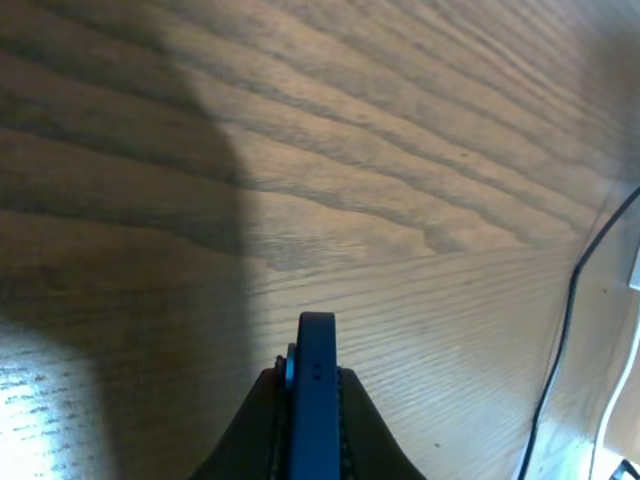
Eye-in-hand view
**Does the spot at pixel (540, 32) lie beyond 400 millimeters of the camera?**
No.

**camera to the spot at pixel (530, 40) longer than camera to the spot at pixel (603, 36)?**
No.

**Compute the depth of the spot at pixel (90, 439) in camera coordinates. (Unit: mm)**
104 millimeters.

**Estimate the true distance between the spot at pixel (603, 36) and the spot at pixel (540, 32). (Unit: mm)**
89 millimeters.

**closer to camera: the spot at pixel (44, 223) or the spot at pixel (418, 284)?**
The spot at pixel (44, 223).

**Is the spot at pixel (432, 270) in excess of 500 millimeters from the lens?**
No.

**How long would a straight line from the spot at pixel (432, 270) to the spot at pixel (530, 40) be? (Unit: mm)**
119 millimeters.

